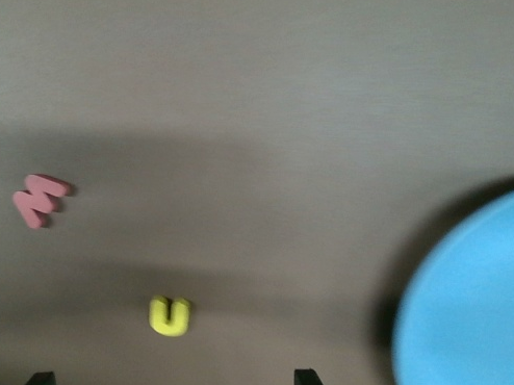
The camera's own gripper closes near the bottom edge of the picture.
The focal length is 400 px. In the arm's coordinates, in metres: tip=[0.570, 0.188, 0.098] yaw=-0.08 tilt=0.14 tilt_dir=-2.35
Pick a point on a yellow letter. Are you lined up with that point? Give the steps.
Yellow letter: at (170, 315)
Going straight down, the gripper lands at: (199, 286)
Gap right in the picture ≈ -0.019 m
Gap up in the picture ≈ -0.021 m
Picture right, in the arm's axes = (cos(yaw), sin(yaw)) = (cos(-0.08), sin(-0.08)) = (0.997, -0.080)
Picture up, in the arm's axes = (-sin(yaw), cos(yaw)) = (0.080, 0.997)
Move = gap right · picture right + gap up · picture up = -0.019 · (0.997, -0.080) + (-0.021) · (0.080, 0.997) = (-0.021, -0.019) m
New position = tip + move = (0.570, 0.188) + (-0.021, -0.019) = (0.549, 0.169) m
Length of the move = √((-0.021)² + (-0.019)²) = 0.028 m
Lined up (within 0.02 m)? 0.028 ≥ 0.02, so no
